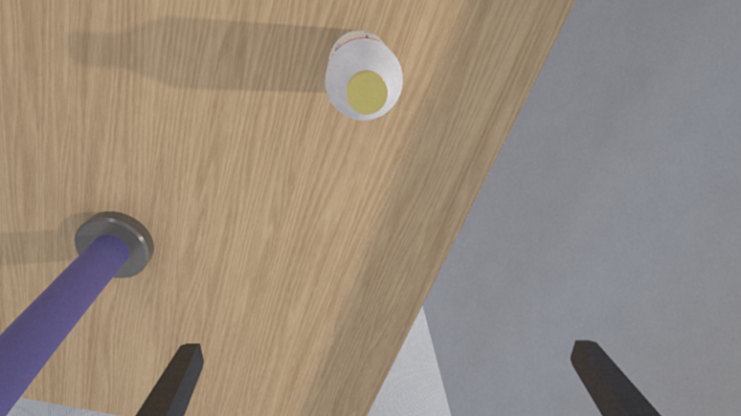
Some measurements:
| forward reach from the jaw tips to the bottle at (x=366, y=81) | 22.5 centimeters. |
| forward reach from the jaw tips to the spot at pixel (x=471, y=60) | 39.1 centimeters. |
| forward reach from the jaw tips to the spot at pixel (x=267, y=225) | 38.8 centimeters. |
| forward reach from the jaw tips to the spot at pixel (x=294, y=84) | 38.8 centimeters. |
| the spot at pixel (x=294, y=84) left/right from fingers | Left: 7.1 centimeters. |
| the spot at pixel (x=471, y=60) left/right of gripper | Right. |
